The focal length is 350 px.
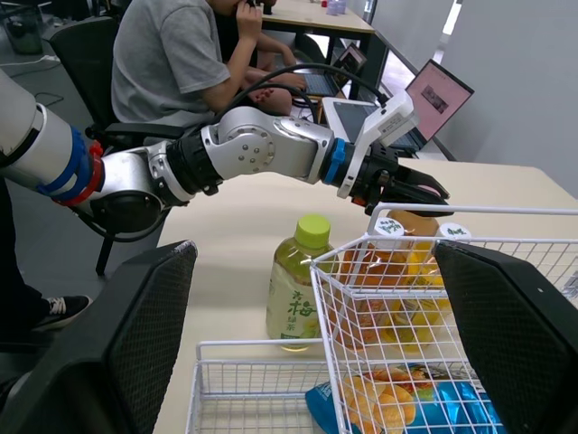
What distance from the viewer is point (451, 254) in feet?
0.32

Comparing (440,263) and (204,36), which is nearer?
(440,263)

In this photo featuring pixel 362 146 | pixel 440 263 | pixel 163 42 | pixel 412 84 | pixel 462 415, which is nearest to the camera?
pixel 440 263

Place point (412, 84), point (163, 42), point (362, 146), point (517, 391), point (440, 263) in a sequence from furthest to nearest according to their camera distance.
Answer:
point (412, 84)
point (163, 42)
point (362, 146)
point (440, 263)
point (517, 391)

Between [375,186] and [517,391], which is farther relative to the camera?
[375,186]

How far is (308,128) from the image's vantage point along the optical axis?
1.205ft

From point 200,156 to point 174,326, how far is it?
0.29 metres

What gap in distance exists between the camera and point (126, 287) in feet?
0.22

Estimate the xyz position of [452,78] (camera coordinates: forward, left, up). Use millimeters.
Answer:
(1195, -563, 482)

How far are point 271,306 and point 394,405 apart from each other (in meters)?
0.15

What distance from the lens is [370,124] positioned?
0.35 meters

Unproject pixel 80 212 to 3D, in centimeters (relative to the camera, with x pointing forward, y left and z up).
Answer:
(35.5, 20.9, 0.7)

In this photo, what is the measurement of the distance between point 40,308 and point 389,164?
1139mm

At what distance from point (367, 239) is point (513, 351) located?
0.16 m

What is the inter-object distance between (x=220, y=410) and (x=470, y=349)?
0.31 meters

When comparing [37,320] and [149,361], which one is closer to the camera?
[149,361]

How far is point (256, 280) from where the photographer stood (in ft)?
1.48

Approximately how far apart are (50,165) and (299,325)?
0.885 feet

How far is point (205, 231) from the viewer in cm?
52.0

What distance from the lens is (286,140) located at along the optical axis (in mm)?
352

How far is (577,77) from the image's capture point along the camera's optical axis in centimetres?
85.7

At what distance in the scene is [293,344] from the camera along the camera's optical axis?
378 millimetres

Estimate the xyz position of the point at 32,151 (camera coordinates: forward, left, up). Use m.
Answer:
(0.281, 0.205, 0.054)
